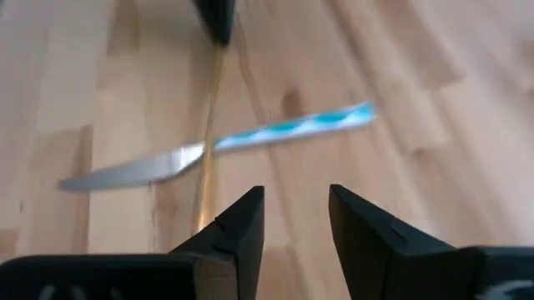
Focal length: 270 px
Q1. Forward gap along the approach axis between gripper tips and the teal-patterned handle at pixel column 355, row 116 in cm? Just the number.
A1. 11.5

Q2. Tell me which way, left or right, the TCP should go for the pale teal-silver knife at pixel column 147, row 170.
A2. left

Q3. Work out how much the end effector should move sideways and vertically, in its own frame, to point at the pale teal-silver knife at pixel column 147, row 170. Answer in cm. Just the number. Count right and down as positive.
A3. [-10.0, 2.6]

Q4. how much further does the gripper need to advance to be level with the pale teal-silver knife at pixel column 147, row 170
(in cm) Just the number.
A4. 8.1

